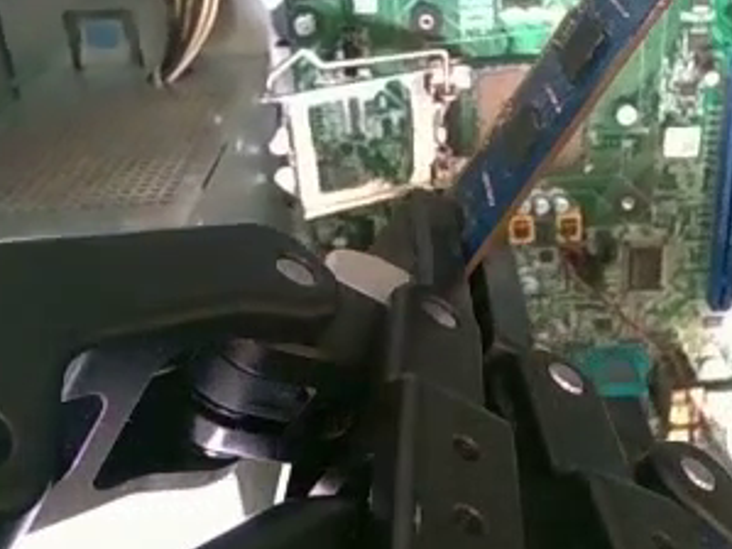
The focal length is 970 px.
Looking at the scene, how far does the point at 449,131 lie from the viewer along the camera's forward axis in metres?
0.361

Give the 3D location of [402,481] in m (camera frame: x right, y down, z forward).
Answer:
(0.003, 0.018, 0.082)

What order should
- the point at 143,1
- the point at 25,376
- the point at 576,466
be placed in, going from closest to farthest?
the point at 25,376 → the point at 576,466 → the point at 143,1

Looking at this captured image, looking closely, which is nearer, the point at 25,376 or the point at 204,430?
the point at 25,376

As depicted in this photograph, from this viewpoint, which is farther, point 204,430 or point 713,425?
point 713,425

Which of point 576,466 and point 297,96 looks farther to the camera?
point 297,96

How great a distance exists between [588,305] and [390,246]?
10.48 inches

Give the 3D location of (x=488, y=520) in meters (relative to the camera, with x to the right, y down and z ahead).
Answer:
(0.011, 0.021, 0.082)

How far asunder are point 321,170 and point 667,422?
0.560 ft

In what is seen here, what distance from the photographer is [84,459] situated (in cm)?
9.3

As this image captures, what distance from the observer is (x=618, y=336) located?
403 millimetres

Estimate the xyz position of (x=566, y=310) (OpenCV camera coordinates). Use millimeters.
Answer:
(83, 15, 397)

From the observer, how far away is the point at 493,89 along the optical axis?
1.155 ft

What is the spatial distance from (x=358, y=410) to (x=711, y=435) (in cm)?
31.2

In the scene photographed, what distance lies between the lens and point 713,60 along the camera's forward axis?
0.344 meters

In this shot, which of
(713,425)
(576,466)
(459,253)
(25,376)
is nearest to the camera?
(25,376)

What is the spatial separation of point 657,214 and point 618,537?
0.307m

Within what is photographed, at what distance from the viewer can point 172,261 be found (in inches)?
3.97

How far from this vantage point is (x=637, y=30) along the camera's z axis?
5.15 inches

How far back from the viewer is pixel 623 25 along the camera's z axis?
13.5cm

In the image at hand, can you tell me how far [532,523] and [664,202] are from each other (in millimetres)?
295

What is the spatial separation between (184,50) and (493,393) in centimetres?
25.5

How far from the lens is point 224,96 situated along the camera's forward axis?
32.4 cm
